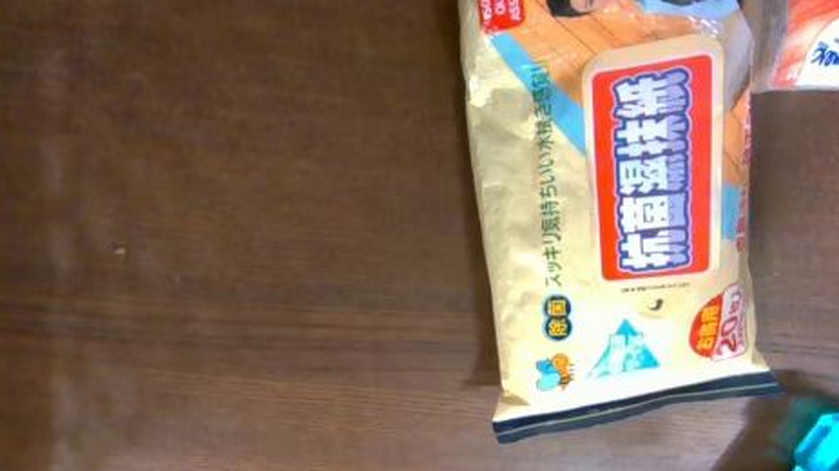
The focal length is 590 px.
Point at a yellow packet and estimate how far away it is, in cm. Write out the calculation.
Location: (606, 73)
Opposite edges: (483, 217), (747, 198)
Size in pixels = sqrt((747 - 483)^2 + (217 - 198)^2) = 265 px
Physical size ≈ 10.6 cm
Depth = focal length * physical size / size in pixels = 590 * 10.6 / 265 = 23.6 cm
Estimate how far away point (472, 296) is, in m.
0.283
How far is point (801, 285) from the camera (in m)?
0.290
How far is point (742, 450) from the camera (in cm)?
31.0
